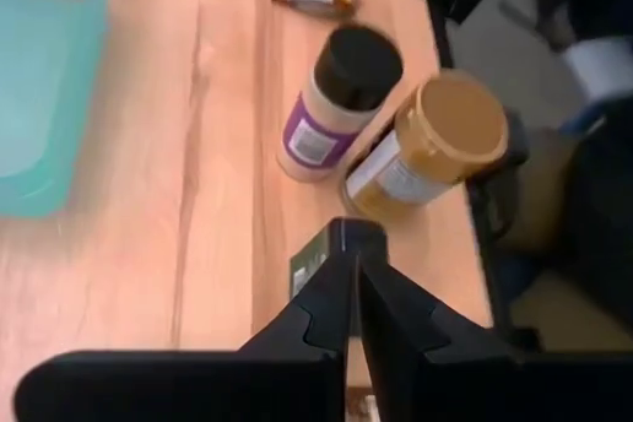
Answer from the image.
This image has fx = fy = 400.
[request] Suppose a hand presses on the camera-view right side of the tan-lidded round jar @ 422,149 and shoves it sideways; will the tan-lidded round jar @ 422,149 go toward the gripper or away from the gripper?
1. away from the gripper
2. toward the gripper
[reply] 2. toward the gripper
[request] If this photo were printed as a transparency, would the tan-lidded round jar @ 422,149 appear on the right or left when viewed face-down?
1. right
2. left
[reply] 2. left
